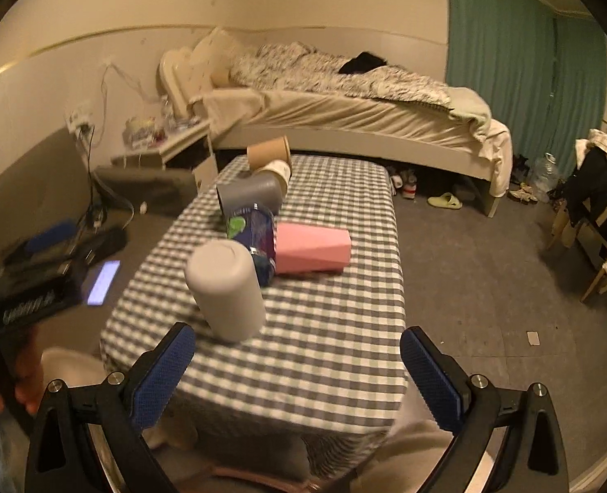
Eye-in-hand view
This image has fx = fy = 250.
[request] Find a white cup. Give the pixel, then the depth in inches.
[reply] (226, 290), 8.2 inches
